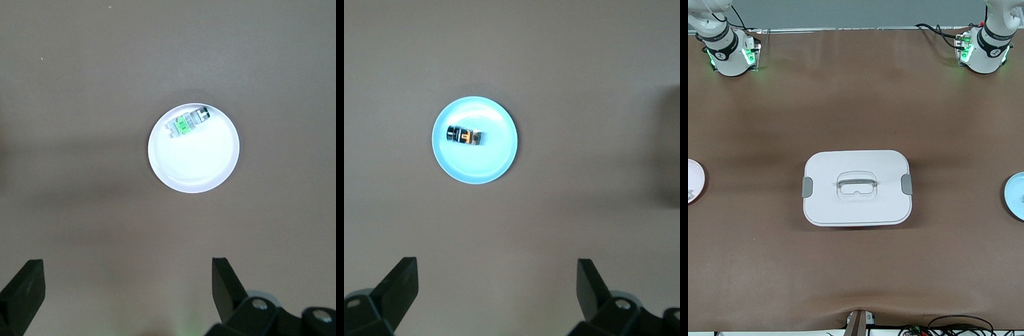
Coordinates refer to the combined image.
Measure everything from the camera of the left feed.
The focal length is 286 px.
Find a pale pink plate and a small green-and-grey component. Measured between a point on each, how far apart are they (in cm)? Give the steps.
Pale pink plate: pixel (197, 166), depth: about 59.9 cm
Small green-and-grey component: pixel (187, 121), depth: about 55.3 cm
Difference across the image: about 9.1 cm
Depth difference = 59.9 - 55.3 = 4.6 cm
Total distance = sqrt(difference across the image^2 + depth difference^2) = sqrt(9.1^2 + 4.6^2) = 10.2 cm
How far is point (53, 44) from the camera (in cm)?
55.7
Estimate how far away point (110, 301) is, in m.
0.675
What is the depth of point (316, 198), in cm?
60.8
